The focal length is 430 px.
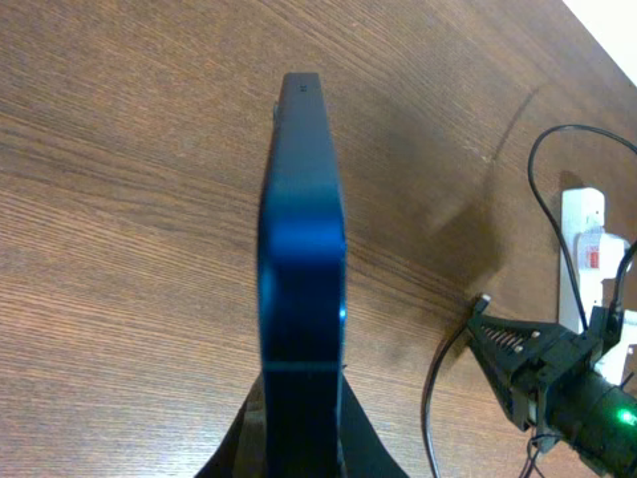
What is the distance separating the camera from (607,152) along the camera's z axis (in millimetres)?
599

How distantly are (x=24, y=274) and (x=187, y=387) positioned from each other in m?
0.118

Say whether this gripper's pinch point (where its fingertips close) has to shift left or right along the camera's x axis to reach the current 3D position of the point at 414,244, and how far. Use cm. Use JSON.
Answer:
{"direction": "right", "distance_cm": 9.0}

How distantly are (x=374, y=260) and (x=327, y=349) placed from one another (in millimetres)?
307

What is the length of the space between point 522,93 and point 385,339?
324 millimetres

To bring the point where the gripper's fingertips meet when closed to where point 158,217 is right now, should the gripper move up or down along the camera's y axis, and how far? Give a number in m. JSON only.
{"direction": "up", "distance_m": 0.048}

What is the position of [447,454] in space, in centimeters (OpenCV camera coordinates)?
(12.4, 20.7, 41.4)

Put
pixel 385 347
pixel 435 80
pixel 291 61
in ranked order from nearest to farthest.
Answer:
pixel 291 61
pixel 385 347
pixel 435 80

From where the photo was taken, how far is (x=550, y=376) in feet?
1.049

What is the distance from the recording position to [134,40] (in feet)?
0.853

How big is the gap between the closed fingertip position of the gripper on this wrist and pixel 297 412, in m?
0.031

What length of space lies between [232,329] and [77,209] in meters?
0.124

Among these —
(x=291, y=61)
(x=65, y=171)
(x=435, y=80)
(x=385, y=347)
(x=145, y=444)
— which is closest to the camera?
(x=65, y=171)

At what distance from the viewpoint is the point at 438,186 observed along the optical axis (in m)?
0.410

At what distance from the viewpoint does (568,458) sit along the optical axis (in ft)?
1.762

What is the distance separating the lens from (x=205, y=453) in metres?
0.282

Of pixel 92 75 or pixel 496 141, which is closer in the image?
pixel 92 75

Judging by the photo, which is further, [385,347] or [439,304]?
[439,304]

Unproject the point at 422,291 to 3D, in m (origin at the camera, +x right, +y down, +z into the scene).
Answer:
(0.095, 0.048, 0.396)

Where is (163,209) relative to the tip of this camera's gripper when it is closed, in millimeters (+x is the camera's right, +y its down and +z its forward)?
(-94, -53, 174)

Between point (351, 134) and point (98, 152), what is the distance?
19.0 centimetres

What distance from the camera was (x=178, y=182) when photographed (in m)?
0.274

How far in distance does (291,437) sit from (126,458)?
242 millimetres

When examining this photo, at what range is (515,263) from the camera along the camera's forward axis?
47.7 centimetres

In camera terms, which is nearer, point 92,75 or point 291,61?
point 92,75

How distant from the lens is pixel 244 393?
0.299m

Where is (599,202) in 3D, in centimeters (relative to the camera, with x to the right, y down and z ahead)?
(34.3, -4.5, 53.3)
